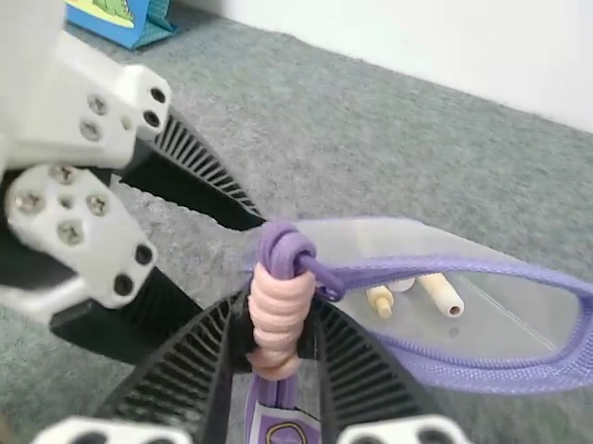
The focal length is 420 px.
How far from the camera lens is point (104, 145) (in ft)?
0.35

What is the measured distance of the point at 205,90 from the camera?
1.550ft

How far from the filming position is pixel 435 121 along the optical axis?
454 mm

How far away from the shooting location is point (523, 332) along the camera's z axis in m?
0.27

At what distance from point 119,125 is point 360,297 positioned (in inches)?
8.30

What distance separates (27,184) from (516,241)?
34.7 centimetres

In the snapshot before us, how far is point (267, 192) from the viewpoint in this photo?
37.2 cm

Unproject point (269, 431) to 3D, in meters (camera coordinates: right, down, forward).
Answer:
(-0.011, 0.061, 0.122)

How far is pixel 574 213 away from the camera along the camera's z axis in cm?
37.0

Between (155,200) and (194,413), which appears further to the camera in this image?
(155,200)

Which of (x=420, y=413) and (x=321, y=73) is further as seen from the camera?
(x=321, y=73)

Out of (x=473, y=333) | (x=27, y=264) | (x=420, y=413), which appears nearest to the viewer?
(x=420, y=413)

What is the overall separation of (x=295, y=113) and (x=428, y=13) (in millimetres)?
189

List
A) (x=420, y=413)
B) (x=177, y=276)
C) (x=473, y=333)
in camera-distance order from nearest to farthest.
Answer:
1. (x=420, y=413)
2. (x=473, y=333)
3. (x=177, y=276)

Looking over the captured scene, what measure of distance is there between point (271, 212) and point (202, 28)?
0.36 meters

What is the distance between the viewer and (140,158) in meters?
0.13

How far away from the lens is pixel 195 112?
0.44 metres

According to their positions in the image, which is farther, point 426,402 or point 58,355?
point 58,355

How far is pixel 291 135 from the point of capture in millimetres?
426

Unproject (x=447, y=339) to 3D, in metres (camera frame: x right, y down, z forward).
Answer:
(0.087, 0.072, 0.258)

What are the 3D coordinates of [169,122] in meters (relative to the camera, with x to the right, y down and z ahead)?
(-0.047, -0.034, 0.144)

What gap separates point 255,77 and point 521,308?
0.38 m

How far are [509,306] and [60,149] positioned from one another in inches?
10.84
